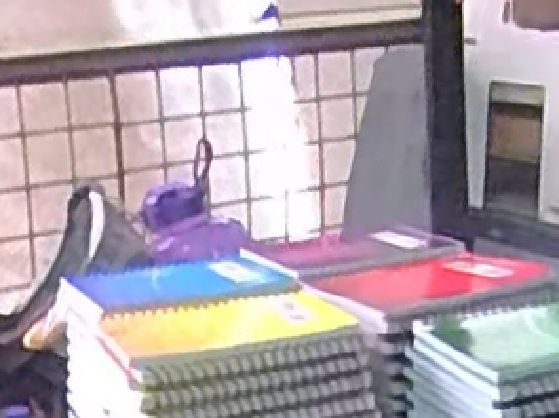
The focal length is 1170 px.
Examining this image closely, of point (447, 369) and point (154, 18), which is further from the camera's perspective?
point (154, 18)

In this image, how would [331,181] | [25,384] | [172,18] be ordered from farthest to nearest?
[172,18], [331,181], [25,384]

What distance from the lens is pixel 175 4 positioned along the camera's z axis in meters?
1.942

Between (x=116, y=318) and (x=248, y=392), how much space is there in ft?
0.301

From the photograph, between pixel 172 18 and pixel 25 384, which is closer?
pixel 25 384

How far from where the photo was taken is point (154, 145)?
128.4cm

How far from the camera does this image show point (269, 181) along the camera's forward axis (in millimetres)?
1426

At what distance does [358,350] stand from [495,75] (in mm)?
811

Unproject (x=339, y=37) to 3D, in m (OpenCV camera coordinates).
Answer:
(0.070, -0.204, 1.406)

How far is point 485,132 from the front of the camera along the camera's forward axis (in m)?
1.425

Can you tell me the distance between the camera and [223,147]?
4.556 feet

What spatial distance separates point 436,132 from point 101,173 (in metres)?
0.412

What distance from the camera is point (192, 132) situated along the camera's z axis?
1412 mm

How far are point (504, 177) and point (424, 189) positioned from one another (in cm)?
10.3

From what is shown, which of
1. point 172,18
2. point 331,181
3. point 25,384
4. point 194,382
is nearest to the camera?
point 194,382

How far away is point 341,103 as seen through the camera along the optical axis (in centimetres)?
143.2

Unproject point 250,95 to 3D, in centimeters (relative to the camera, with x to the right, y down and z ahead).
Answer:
(-3.5, -13.4, 139.2)

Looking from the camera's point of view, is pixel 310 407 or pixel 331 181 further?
pixel 331 181

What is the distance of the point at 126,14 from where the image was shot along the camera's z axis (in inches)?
79.54

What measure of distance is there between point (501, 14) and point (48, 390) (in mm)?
672

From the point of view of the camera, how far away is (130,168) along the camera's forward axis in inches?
49.76

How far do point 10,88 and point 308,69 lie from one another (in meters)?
0.405

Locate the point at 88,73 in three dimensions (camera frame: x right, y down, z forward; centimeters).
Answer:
(-19.5, -14.0, 119.0)
